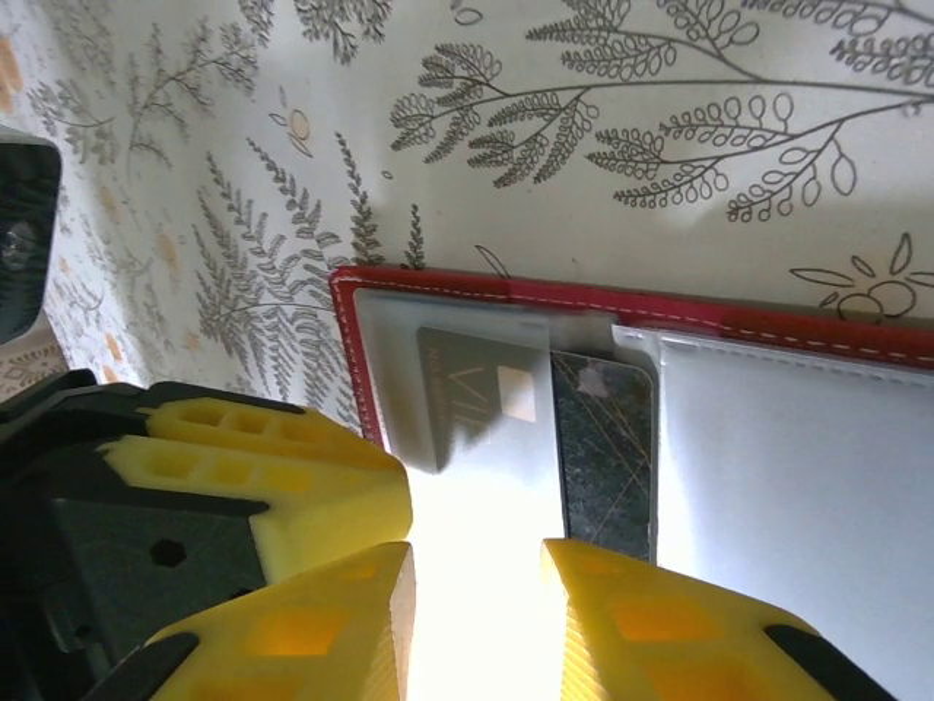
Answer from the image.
The red card holder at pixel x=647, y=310: how do the jaws need to move on all three axes to get there, in inches?
1.1 in to the right, 1.5 in up and 0.8 in forward
which way to nudge the arm for the dark card at pixel x=604, y=400, left or right
right
how much sideways and how much vertical for the gripper to target the black VIP card at pixel x=482, y=386
Give it in inches.
0.1 in to the right and 0.6 in up
distance camera the dark card at pixel x=604, y=400
Give it in inches.
~3.9 in
Is moving up or moving down in the wrist cam view what aims the gripper at the dark card at pixel x=604, y=400?
up
